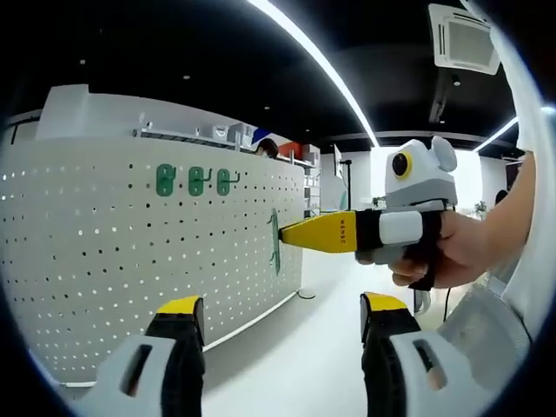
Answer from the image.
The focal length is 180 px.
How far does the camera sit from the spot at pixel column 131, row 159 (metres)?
Approximately 0.168 meters.
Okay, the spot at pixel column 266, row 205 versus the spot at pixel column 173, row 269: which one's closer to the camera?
The spot at pixel column 173, row 269.
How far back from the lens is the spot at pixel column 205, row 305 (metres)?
Approximately 0.273 meters.
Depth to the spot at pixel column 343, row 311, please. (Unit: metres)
Approximately 0.412 meters.
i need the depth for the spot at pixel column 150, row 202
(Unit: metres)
Approximately 0.198 meters.
